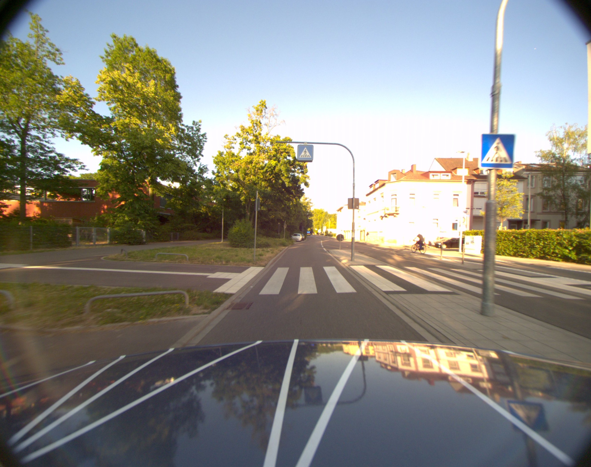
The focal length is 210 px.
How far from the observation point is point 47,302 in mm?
4538

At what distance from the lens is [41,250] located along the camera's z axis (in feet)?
43.2

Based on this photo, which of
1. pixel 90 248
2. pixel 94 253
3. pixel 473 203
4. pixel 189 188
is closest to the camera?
pixel 94 253

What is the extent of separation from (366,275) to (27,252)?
722 inches

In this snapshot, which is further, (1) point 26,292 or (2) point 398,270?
(2) point 398,270

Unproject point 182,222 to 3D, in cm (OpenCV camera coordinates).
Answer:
(-1603, -185, 2921)

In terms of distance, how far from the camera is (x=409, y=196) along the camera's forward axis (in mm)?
30307

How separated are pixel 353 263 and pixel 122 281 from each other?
9.35 m

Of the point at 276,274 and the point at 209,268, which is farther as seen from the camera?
the point at 209,268

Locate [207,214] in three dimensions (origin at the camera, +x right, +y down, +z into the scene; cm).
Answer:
(-1594, -384, 3699)

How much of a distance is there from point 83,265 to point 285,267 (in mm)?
8744

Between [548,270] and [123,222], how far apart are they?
30.9 meters

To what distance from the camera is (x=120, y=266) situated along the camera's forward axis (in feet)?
29.7

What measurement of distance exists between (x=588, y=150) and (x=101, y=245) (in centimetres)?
3477

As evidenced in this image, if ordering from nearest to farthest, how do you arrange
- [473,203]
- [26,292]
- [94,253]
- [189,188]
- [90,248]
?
[26,292] → [94,253] → [90,248] → [189,188] → [473,203]

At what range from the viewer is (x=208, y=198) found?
18.6 meters

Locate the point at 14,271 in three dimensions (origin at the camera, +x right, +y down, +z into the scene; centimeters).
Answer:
(-1029, 128, 757)

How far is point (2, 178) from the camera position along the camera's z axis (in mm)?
19203

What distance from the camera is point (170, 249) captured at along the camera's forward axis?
15208 millimetres

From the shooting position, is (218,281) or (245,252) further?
(245,252)

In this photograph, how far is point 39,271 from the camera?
24.7 feet

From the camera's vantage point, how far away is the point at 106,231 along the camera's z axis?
70.0ft

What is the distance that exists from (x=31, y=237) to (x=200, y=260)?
456 inches
